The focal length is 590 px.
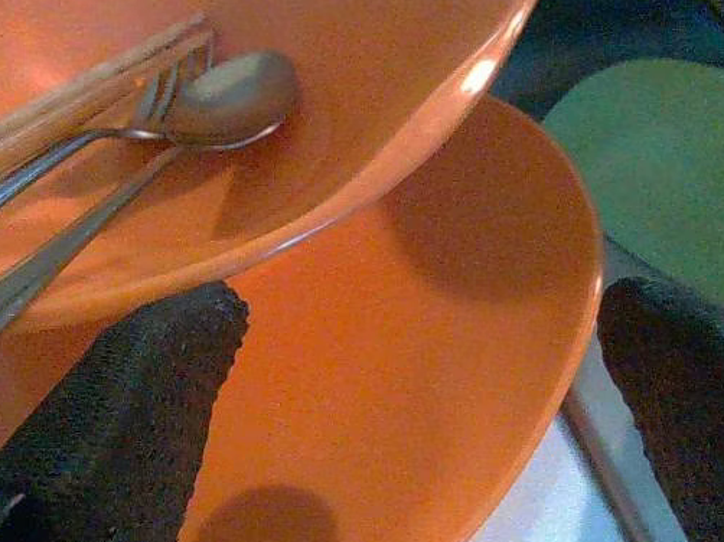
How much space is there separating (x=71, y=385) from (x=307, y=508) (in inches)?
3.51

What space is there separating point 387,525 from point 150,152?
0.424 feet

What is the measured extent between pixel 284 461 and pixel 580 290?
0.298ft

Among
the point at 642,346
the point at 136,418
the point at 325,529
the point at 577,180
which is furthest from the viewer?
the point at 577,180

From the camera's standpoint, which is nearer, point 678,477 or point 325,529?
point 678,477

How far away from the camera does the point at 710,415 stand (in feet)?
0.24

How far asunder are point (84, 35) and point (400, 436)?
0.578 ft

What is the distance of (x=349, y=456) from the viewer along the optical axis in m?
0.15

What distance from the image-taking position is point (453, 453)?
0.14 meters

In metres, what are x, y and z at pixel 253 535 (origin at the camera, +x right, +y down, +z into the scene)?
(-0.026, 0.063, 0.140)

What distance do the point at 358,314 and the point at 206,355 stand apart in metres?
0.09

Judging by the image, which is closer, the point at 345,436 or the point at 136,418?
the point at 136,418

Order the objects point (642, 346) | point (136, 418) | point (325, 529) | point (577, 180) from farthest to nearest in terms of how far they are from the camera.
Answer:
1. point (577, 180)
2. point (325, 529)
3. point (642, 346)
4. point (136, 418)

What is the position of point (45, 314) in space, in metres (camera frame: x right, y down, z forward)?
(-0.059, 0.008, 0.107)

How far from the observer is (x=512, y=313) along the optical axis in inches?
6.38

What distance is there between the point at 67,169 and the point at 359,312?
0.319 feet

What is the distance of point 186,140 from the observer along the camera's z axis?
183 mm

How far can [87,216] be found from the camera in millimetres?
145

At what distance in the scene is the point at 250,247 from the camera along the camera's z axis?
10.7cm

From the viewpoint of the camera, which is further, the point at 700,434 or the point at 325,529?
the point at 325,529

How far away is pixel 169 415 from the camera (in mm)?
76

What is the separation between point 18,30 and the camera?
19.7 centimetres

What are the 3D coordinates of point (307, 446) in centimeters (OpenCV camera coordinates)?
(-1.4, 4.5, 15.2)
